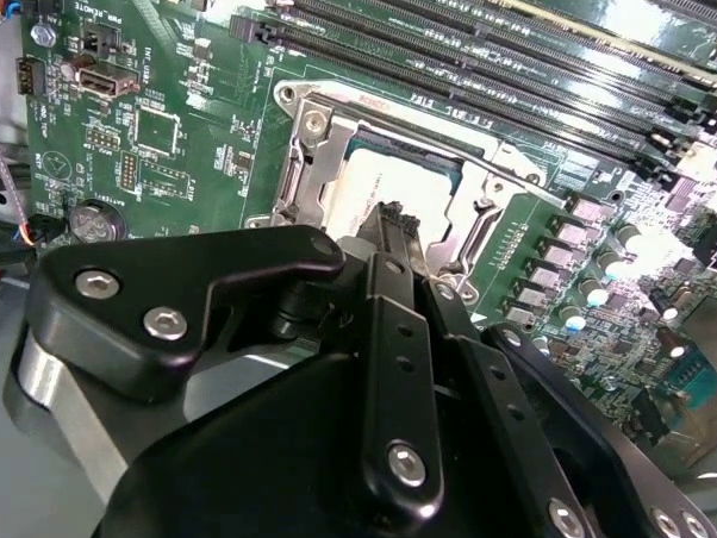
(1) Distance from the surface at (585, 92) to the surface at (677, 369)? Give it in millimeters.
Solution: 137
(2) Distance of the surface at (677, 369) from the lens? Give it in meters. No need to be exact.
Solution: 0.21
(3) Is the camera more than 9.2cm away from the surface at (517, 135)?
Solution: yes
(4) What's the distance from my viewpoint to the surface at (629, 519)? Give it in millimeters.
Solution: 82
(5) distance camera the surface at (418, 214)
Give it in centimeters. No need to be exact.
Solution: 18
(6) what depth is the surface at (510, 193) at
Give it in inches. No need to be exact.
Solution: 7
